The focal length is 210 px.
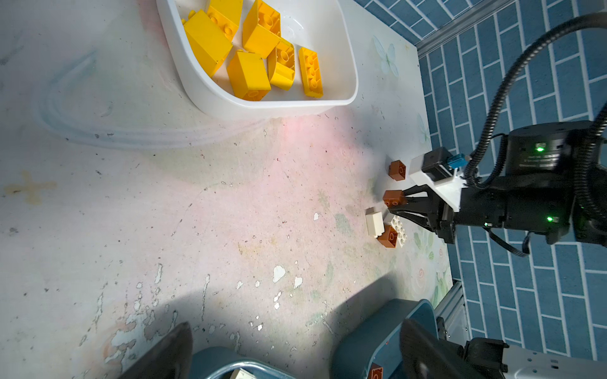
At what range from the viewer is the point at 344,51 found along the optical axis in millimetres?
317

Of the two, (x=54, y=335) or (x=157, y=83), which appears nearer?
(x=54, y=335)

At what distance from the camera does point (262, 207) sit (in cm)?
27.4

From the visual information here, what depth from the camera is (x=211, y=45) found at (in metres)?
0.215

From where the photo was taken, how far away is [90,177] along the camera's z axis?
17.7cm

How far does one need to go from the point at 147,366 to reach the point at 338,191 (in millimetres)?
333

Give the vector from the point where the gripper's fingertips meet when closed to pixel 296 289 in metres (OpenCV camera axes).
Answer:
(0.001, 0.056, 0.201)

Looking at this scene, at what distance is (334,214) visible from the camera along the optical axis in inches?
14.04

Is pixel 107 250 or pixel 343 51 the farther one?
pixel 343 51

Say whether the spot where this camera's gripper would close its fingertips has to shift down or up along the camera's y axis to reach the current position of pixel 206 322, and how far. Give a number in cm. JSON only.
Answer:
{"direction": "down", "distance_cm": 6.0}

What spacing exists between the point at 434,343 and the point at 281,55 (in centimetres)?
32.6

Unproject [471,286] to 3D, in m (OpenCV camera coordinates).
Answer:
(0.576, 0.241, 0.696)

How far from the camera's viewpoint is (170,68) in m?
0.221

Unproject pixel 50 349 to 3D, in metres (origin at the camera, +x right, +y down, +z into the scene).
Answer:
(-0.180, 0.097, 0.154)

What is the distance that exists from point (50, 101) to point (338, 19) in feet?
1.117

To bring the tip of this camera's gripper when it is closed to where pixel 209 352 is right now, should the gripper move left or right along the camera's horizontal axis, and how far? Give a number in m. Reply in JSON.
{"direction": "left", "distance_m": 0.082}

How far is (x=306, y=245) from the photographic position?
0.314 m

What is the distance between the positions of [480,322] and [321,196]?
75.7 centimetres

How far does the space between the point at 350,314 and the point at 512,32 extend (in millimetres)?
773

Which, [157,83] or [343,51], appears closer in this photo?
[157,83]

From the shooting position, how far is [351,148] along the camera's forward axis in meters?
0.403

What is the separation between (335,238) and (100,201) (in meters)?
0.293

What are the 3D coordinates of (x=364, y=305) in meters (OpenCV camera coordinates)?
(0.124, 0.166, 0.385)

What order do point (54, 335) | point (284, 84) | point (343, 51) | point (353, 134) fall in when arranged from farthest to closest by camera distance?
point (353, 134) > point (343, 51) > point (284, 84) > point (54, 335)

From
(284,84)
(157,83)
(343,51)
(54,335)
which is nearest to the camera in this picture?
(54,335)

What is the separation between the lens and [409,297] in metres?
0.495

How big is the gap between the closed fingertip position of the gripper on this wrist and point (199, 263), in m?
0.162
